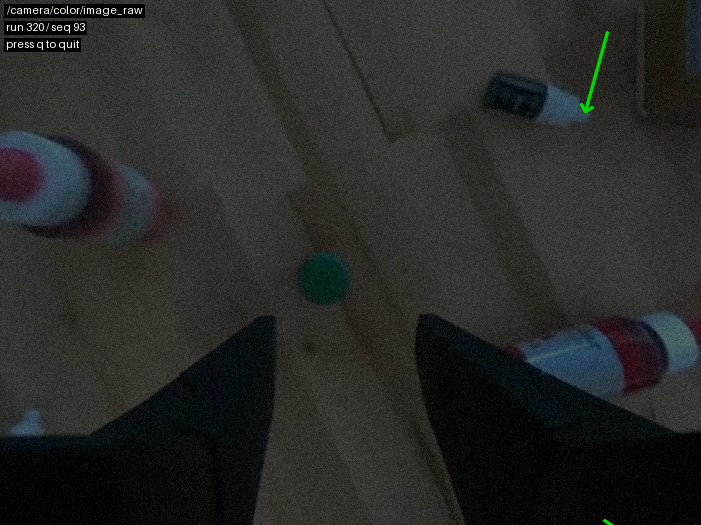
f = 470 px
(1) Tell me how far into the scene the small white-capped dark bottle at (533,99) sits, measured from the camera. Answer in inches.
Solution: 8.9 inches
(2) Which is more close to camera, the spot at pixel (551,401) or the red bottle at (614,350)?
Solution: the spot at pixel (551,401)
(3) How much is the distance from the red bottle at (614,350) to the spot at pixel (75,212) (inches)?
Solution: 8.7 inches
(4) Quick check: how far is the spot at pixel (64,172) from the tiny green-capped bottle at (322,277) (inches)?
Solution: 3.6 inches
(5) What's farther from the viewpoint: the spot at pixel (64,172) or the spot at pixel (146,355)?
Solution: the spot at pixel (146,355)
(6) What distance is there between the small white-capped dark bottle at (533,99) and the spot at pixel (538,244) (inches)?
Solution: 2.7 inches
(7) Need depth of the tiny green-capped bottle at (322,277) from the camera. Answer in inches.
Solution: 6.9 inches
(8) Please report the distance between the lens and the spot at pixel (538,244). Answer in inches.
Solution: 9.6 inches
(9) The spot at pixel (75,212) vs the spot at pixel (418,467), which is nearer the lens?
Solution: the spot at pixel (75,212)
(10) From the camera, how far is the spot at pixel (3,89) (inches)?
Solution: 8.6 inches
